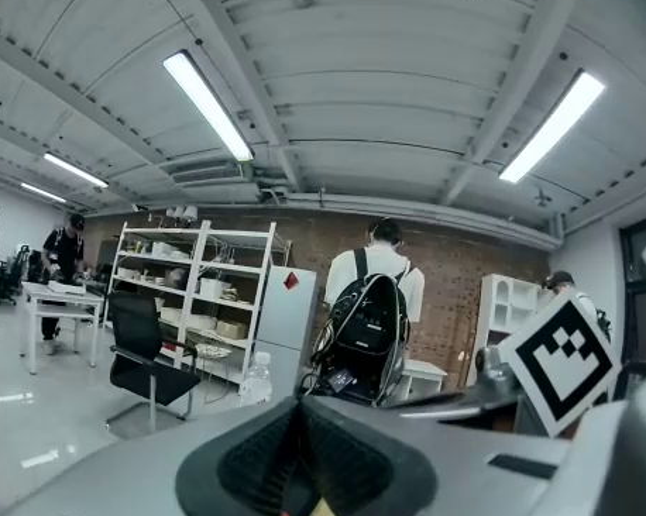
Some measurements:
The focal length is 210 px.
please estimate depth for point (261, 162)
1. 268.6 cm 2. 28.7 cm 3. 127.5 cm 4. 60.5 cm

1

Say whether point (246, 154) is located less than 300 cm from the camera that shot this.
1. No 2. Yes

2

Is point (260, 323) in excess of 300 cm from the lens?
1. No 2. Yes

1

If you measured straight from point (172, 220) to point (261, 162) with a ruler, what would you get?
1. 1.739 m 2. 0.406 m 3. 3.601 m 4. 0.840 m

1

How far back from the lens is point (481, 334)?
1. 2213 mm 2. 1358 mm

1

